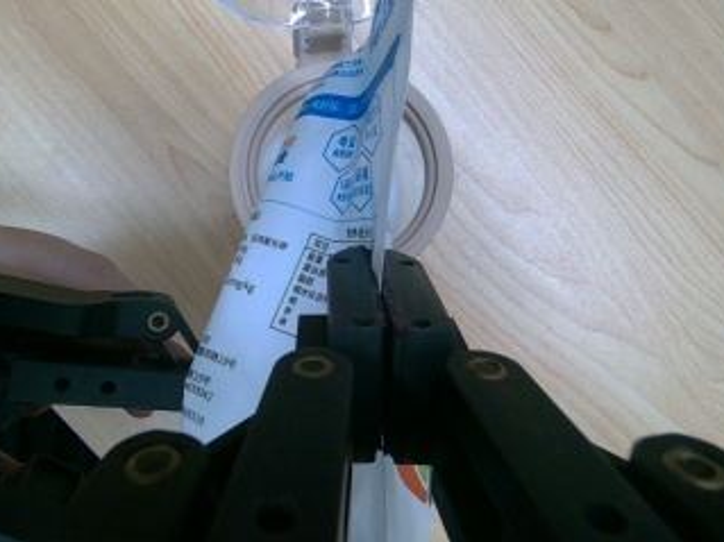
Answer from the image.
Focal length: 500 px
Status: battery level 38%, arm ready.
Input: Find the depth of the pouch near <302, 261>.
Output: 13.2 centimeters.
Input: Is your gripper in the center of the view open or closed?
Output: The gripper is closed, with its jaws pinched together.
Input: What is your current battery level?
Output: My battery level is 38%.
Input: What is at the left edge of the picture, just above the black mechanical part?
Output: Part of a person's hand
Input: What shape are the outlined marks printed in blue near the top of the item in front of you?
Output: They are hexagons.
